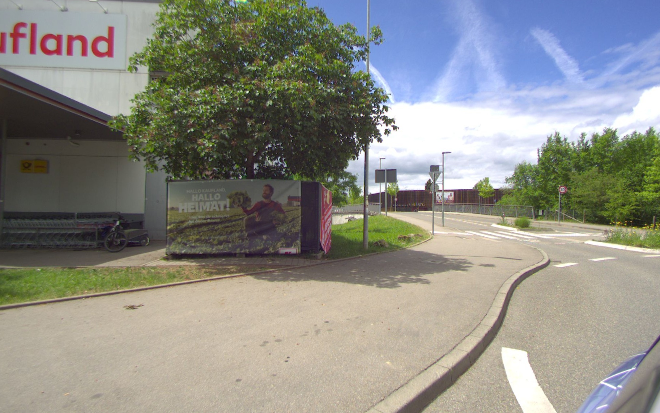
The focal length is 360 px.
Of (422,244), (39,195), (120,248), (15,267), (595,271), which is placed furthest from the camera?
(39,195)

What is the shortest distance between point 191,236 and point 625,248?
16514mm

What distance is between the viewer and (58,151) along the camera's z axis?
15.2 m

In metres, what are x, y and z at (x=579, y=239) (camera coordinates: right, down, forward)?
(12.69, 1.60, 18.54)

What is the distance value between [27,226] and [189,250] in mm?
7397

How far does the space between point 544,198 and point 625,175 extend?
1089 cm

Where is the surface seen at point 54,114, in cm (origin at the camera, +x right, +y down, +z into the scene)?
(-880, -283, 1127)

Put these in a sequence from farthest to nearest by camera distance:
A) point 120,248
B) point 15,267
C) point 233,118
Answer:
1. point 120,248
2. point 15,267
3. point 233,118

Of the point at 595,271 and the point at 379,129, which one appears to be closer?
the point at 379,129

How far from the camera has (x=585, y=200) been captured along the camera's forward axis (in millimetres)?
32388

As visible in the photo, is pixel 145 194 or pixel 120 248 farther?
pixel 145 194

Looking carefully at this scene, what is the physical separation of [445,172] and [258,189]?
1842cm

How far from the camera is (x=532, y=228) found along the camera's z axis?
77.8 ft

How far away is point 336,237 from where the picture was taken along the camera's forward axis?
15.3 m

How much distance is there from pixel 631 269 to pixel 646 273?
536mm

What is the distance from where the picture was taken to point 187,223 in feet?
30.4

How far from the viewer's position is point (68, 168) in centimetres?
1523

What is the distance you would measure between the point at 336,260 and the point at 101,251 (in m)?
7.78

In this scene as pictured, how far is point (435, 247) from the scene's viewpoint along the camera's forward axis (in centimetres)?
1264

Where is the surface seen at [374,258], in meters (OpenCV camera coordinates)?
(1.19, 1.35, 9.69)

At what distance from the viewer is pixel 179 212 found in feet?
30.5

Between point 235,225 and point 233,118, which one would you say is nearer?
point 233,118

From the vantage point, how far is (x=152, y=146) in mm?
8281
